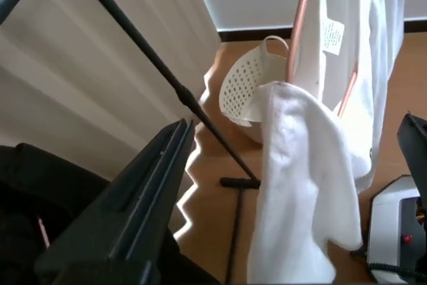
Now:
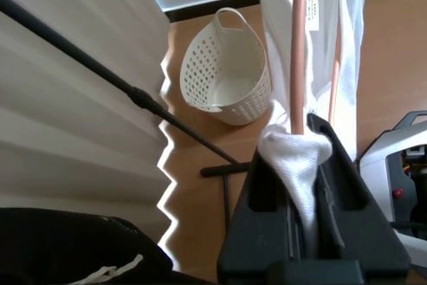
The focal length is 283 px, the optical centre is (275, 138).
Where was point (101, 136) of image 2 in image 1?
[141, 127]
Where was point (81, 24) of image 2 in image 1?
[149, 30]
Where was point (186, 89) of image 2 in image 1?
[224, 101]
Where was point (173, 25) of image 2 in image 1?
[223, 44]
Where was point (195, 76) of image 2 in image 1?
[234, 91]
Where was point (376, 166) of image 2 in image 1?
[389, 207]
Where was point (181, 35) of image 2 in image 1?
[228, 54]
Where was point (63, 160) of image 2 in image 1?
[106, 141]
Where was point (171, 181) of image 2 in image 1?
[193, 183]
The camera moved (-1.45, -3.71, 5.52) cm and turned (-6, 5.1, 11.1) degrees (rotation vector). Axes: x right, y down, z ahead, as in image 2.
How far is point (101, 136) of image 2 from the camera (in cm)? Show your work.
Match in image 1: (141, 127)
Lens distortion: small
Corrected for the turn = (141, 127) rotated by (6, -5.1, -11.1) degrees = (106, 126)
Shift in y = 126 - 136 = -10 px
Pixels from centre = 126 - 138 = -12 px
Depth = (focal length * move down - pixels from centre * move ahead) / shift = (283 * (-3.71) - (-12) * 5.52) / (-10) = (-1049.93 - (-66.24)) / (-10) = -983.69 / (-10) = 98.4 cm
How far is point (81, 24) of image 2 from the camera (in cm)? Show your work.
Match in image 1: (149, 30)
Lens distortion: small
Corrected for the turn = (149, 30) rotated by (6, -5.1, -11.1) degrees = (87, 20)
Shift in x = 87 - 81 = 6 px, too small to triangulate
Depth by eye ~ 91.9 cm
